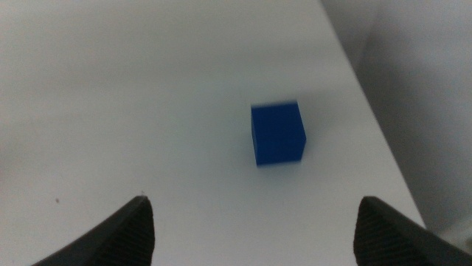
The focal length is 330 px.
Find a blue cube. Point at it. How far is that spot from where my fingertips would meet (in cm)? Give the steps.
Where the fingertips would meet: at (251, 224), depth ≈ 11.9 cm
Blue cube: at (279, 137), depth ≈ 31.4 cm
Ahead = object depth - fingertip depth = 31.4 - 11.9 = 19.5 cm
Right of the fingertips ≈ 3.8 cm
Down from the fingertips ≈ -3.0 cm
Straight-line distance = √(ahead² + right² + down²) = √(19.5² + 3.8² + (-3.0)²) = 20.1 cm
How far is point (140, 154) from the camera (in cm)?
38.2
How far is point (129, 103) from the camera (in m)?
0.43
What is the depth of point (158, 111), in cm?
41.6
